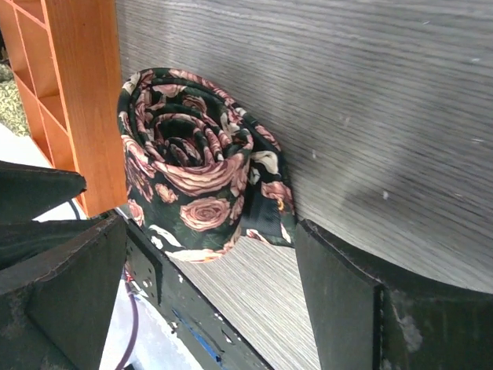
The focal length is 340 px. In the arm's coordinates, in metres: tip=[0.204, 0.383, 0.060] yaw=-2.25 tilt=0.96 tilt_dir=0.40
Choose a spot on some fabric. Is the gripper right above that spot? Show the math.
Fabric: pixel (207, 179)
Where the gripper would land: (234, 215)
Offset right in the image ≈ -0.006 m
Offset up in the image ≈ 0.020 m
Image right, in the arm's axes = (cos(yaw), sin(yaw)) = (cos(-2.25), sin(-2.25)) = (-0.628, -0.778)
Image up, in the arm's axes = (-sin(yaw), cos(yaw)) = (0.778, -0.628)
Move = offset right · image right + offset up · image up = -0.006 · (-0.628, -0.778) + 0.020 · (0.778, -0.628) = (0.019, -0.008) m
Target = tip + move = (0.204, 0.383) + (0.019, -0.008) = (0.223, 0.375) m
Length of the move = √(0.019² + (-0.008)²) = 0.021 m
Lined up (within 0.02 m)? 0.021 ≥ 0.02, so no
